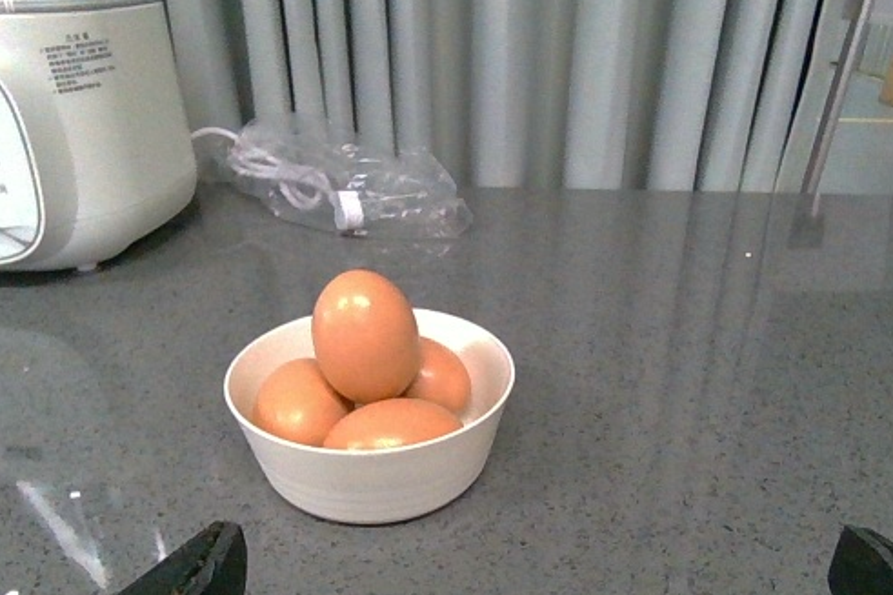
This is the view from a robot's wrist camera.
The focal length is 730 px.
Prompt: How wide do my fingers need to spread to hold the egg at <364, 330> in cm?
Response: 4cm

Prompt: From this vantage point, how far off is the egg at <364, 330> in cm?
Response: 28cm

